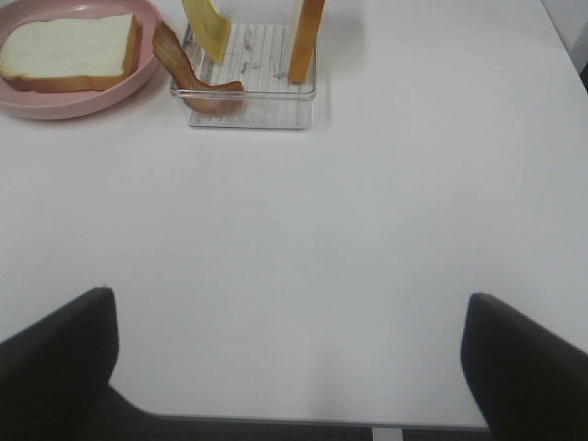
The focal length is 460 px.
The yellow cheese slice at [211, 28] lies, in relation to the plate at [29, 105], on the right side of it in the image.
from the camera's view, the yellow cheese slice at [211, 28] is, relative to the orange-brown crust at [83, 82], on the right.
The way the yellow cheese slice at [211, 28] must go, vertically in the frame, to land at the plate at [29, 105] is down.
